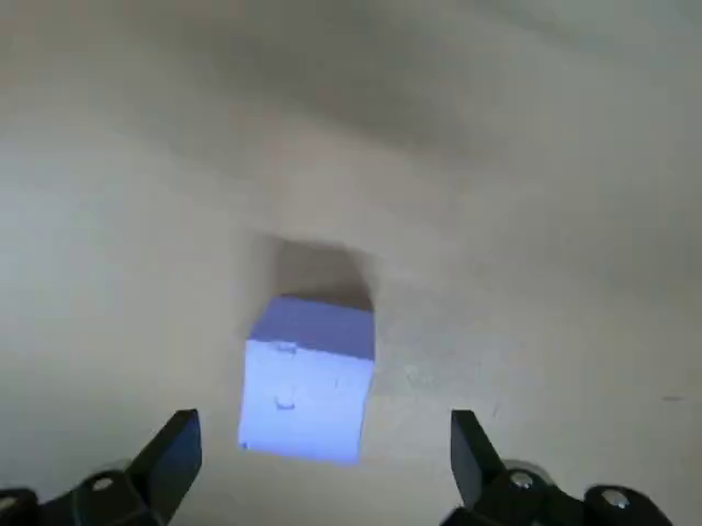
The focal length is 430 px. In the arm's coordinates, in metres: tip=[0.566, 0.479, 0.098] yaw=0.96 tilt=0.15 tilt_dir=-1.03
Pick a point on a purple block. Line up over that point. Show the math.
Purple block: pixel (310, 350)
Spot straight below the gripper: (336, 375)
Gap right in the image ≈ -0.011 m
Gap up in the image ≈ 0.012 m
Image right, in the arm's axes = (cos(yaw), sin(yaw)) = (cos(0.96), sin(0.96)) = (0.574, 0.819)
Image up, in the arm's axes = (-sin(yaw), cos(yaw)) = (-0.819, 0.574)
Move = gap right · image right + gap up · image up = -0.011 · (0.574, 0.819) + 0.012 · (-0.819, 0.574) = (-0.016, -0.002) m
Goal = tip + move = (0.566, 0.479) + (-0.016, -0.002) = (0.550, 0.477) m
Length of the move = √((-0.016)² + (-0.002)²) = 0.016 m
Lined up before the move (within 0.02 m)? 0.016 < 0.02, so yes
